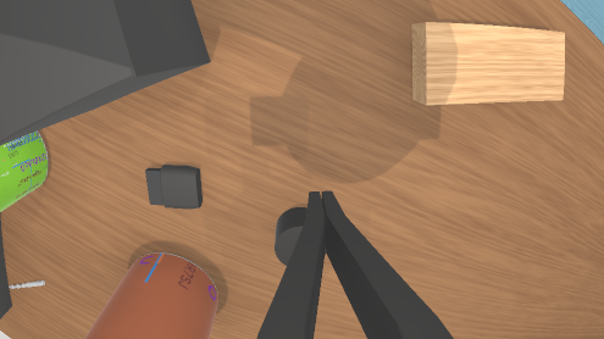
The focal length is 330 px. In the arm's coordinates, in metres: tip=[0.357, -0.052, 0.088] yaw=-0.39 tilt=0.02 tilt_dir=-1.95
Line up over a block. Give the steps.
Block: pixel (486, 64)
Going straight down, the gripper lands at: (311, 162)
Gap right in the image ~ 0.092 m
Gap up in the image ~ 0.055 m
Image right, in the arm's axes = (cos(yaw), sin(yaw)) = (cos(-0.39), sin(-0.39)) = (0.925, -0.380)
Image up, in the arm's axes = (-sin(yaw), cos(yaw)) = (0.380, 0.925)
Move = gap right * image right + gap up * image up = 0.092 * (0.925, -0.380) + 0.055 * (0.380, 0.925) = (0.106, 0.016) m
Target = tip + move = (0.357, -0.052) + (0.106, 0.016) = (0.463, -0.036) m
Length of the move = sqrt(0.106**2 + 0.016**2) = 0.107 m
Already lined up (within 0.02 m)? 0.107 >= 0.02, so no
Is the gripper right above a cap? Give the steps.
Cap: pixel (289, 232)
Going straight down, the gripper lands at: (311, 162)
Gap right in the image ~ -0.014 m
Gap up in the image ~ -0.031 m
Image right, in the arm's axes = (cos(yaw), sin(yaw)) = (cos(-0.39), sin(-0.39)) = (0.925, -0.380)
Image up, in the arm's axes = (-sin(yaw), cos(yaw)) = (0.380, 0.925)
Move = gap right * image right + gap up * image up = -0.014 * (0.925, -0.380) + (-0.031) * (0.380, 0.925) = (-0.025, -0.023) m
Target = tip + move = (0.357, -0.052) + (-0.025, -0.023) = (0.332, -0.075) m
Length of the move = sqrt((-0.025)**2 + (-0.023)**2) = 0.034 m
Lined up (within 0.02 m)? 0.034 >= 0.02, so no
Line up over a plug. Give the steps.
Plug: pixel (175, 187)
Going straight down, the gripper lands at: (311, 162)
Gap right in the image ~ -0.077 m
Gap up in the image ~ -0.009 m
Image right, in the arm's axes = (cos(yaw), sin(yaw)) = (cos(-0.39), sin(-0.39)) = (0.925, -0.380)
Image up, in the arm's axes = (-sin(yaw), cos(yaw)) = (0.380, 0.925)
Move = gap right * image right + gap up * image up = -0.077 * (0.925, -0.380) + (-0.009) * (0.380, 0.925) = (-0.075, 0.021) m
Target = tip + move = (0.357, -0.052) + (-0.075, 0.021) = (0.282, -0.031) m
Length of the move = sqrt((-0.075)**2 + 0.021**2) = 0.078 m
Already lined up (within 0.02 m)? 0.078 >= 0.02, so no
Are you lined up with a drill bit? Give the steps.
Drill bit: pixel (28, 284)
Going straight down, the gripper lands at: (311, 162)
Gap right in the image ~ -0.249 m
Gap up in the image ~ -0.113 m
Image right, in the arm's axes = (cos(yaw), sin(yaw)) = (cos(-0.39), sin(-0.39)) = (0.925, -0.380)
Image up, in the arm's axes = (-sin(yaw), cos(yaw)) = (0.380, 0.925)
Move = gap right * image right + gap up * image up = -0.249 * (0.925, -0.380) + (-0.113) * (0.380, 0.925) = (-0.273, -0.010) m
Target = tip + move = (0.357, -0.052) + (-0.273, -0.010) = (0.084, -0.062) m
Length of the move = sqrt((-0.273)**2 + (-0.010)**2) = 0.273 m
Lined up (within 0.02 m)? 0.273 >= 0.02, so no
